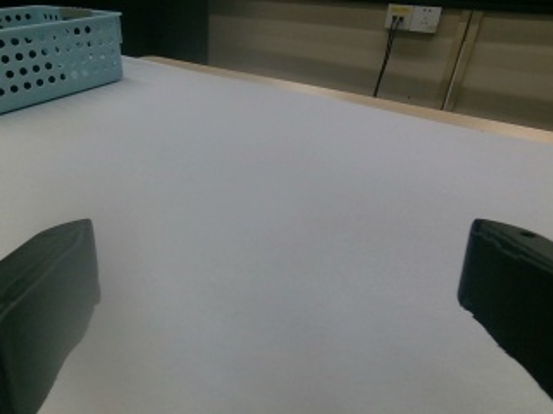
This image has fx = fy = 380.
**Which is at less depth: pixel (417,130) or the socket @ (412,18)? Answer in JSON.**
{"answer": "pixel (417,130)"}

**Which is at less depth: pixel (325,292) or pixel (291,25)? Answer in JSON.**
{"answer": "pixel (325,292)"}

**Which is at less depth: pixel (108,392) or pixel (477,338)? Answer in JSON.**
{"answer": "pixel (108,392)"}

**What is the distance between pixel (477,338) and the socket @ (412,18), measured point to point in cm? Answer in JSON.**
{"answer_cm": 140.1}

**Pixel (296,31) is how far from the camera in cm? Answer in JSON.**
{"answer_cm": 154.3}

